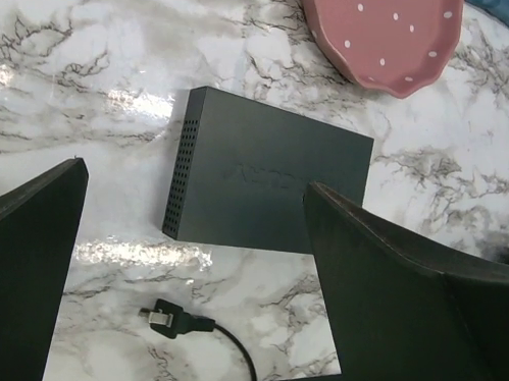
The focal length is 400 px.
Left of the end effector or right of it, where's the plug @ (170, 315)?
Left.
